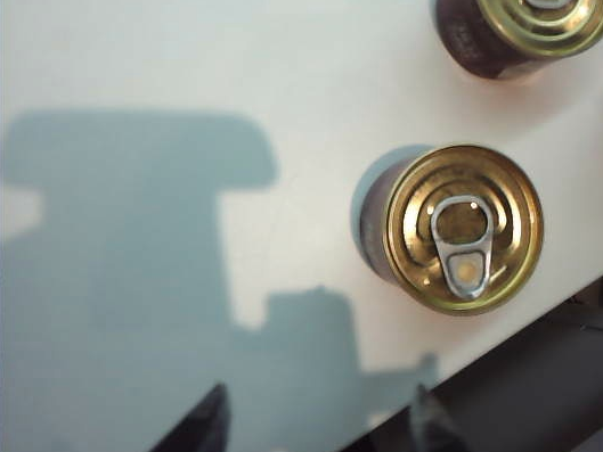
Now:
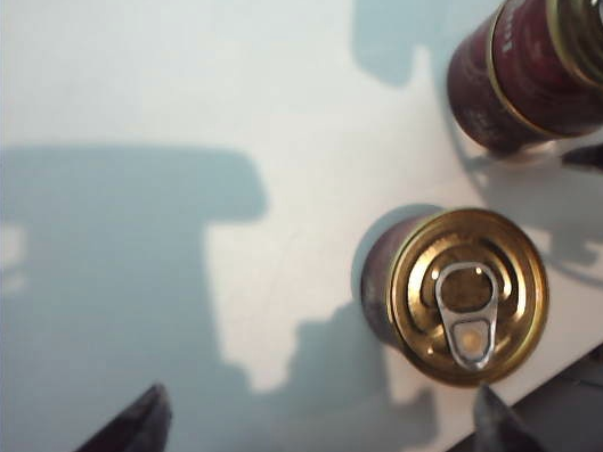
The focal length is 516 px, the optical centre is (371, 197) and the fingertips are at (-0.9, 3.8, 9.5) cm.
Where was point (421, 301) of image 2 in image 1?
[417, 235]
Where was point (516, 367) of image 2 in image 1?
[511, 295]
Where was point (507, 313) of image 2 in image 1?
[502, 245]
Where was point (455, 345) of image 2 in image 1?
[451, 276]
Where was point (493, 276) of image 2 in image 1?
[487, 209]
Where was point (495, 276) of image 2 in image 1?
[490, 209]
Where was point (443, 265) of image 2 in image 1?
[439, 200]
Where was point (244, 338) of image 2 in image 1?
[249, 277]
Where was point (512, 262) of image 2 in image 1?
[507, 195]
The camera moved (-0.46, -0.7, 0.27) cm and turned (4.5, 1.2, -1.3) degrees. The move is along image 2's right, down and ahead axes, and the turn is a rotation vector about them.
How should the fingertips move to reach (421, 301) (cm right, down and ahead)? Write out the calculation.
In image 1: (417, 235)
Lens distortion: small
Without the rotation = (417, 235) rotated by (-4.5, -1.2, 1.3) degrees = (405, 277)
Shift in y = 277 - 301 = -24 px
Pixels from centre = 277 - 197 = 80 px
Depth = (focal length × move down - pixels from centre × move ahead) / shift = (516 × (-0.7) - 80 × 0.27) / (-24) = (-361.2 - 21.6) / (-24) = -382.8 / (-24) = 16.0 cm
Right of the camera = (x - centre x) × depth / focal length = (421 - 371) × 16.0 / 516 = 1.6 cm
Down from the camera = (y - centre y) × depth / focal length = (301 - 197) × 16.0 / 516 = 3.2 cm
From the fingertips = (right, down, depth) - fingertips = (1.6, 3.2, 16.0) - (-0.9, 3.8, 9.5) = (2.5, -0.6, 6.5) cm
Between the fingers? no
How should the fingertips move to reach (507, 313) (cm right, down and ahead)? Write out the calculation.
In image 1: (502, 245)
Lens distortion: small
Without the rotation = (502, 245) rotated by (-4.5, -1.2, 1.3) degrees = (490, 289)
Shift in y = 289 - 313 = -24 px
Pixels from centre = 289 - 197 = 92 px
Depth = (focal length × move down - pixels from centre × move ahead) / shift = (516 × (-0.7) - 92 × 0.27) / (-24) = (-361.2 - 24.84) / (-24) = -386.04 / (-24) = 16.1 cm
Right of the camera = (x - centre x) × depth / focal length = (507 - 371) × 16.1 / 516 = 4.2 cm
Down from the camera = (y - centre y) × depth / focal length = (313 - 197) × 16.1 / 516 = 3.6 cm
From the fingertips = (right, down, depth) - fingertips = (4.2, 3.6, 16.1) - (-0.9, 3.8, 9.5) = (5.1, -0.2, 6.6) cm
Between the fingers? no
